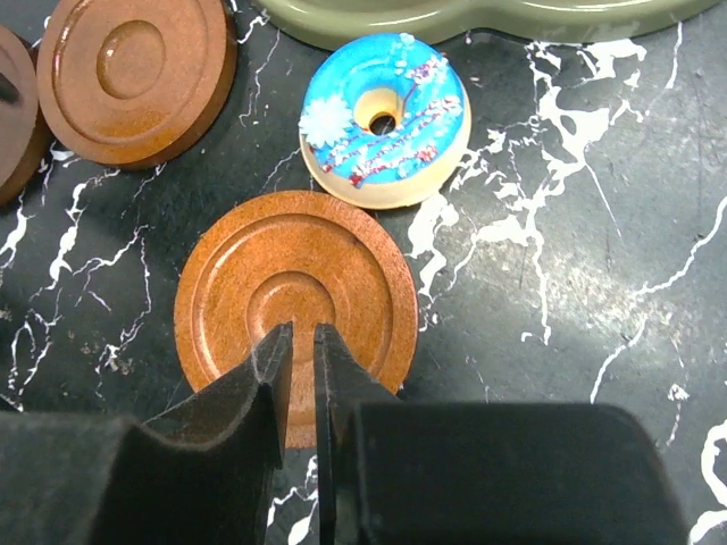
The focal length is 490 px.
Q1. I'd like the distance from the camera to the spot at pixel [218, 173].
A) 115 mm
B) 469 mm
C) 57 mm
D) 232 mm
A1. D

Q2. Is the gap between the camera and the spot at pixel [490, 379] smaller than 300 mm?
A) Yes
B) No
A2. A

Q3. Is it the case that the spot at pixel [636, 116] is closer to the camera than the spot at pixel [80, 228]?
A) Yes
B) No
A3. A

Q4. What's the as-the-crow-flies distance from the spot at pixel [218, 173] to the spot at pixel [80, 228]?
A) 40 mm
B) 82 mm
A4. B

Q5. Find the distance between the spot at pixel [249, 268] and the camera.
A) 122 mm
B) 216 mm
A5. B

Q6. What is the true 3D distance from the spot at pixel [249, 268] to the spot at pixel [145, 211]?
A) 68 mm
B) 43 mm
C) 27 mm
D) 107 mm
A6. A

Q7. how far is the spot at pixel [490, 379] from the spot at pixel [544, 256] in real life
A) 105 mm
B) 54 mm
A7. B

